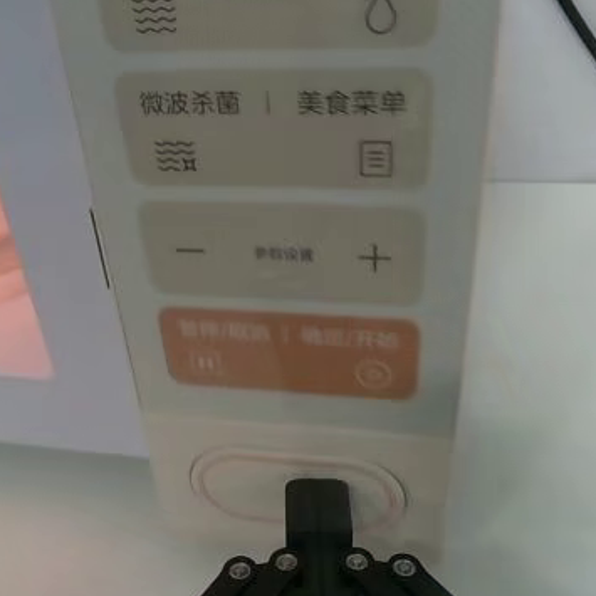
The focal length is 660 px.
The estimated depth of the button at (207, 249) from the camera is 14.0 centimetres.
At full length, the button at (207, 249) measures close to 5.8 centimetres.
